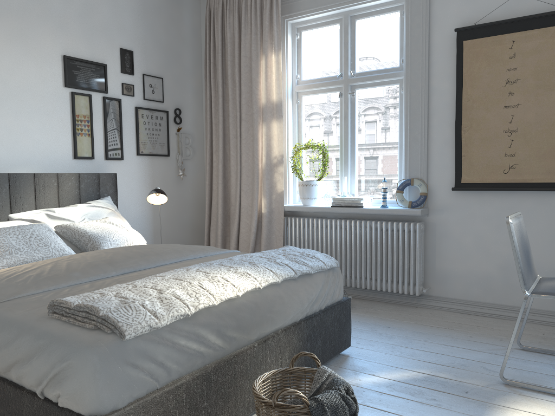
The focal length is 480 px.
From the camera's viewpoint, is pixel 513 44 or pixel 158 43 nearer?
pixel 513 44

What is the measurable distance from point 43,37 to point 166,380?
114 inches

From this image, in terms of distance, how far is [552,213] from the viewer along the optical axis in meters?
3.16

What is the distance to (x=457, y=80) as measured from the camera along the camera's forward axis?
3383mm

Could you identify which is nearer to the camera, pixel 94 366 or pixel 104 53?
pixel 94 366

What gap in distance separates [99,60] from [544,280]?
3476mm

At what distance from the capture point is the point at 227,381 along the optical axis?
1823 mm

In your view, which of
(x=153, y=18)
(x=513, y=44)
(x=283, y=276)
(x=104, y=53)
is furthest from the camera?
(x=153, y=18)

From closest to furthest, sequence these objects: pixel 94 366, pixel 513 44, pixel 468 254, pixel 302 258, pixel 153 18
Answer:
pixel 94 366 < pixel 302 258 < pixel 513 44 < pixel 468 254 < pixel 153 18

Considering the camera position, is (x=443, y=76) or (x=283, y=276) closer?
(x=283, y=276)

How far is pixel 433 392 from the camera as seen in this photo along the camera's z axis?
7.25 feet

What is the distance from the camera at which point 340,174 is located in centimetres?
411

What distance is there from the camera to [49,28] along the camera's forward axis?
11.4ft

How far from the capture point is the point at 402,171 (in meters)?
3.80

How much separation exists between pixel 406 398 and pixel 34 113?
3037mm

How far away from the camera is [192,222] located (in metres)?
4.74

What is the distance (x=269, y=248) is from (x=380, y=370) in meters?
1.89

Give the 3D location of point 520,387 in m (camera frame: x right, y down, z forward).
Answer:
(1.14, 0.80, 2.25)

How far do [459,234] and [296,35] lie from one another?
2219mm

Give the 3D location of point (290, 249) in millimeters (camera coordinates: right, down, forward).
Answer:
(71, 185, 2675)

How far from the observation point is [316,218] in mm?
4026

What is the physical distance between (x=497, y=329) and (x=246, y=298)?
1.97 m

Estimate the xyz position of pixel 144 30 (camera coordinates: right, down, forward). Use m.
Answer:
(-1.15, -1.62, 4.17)
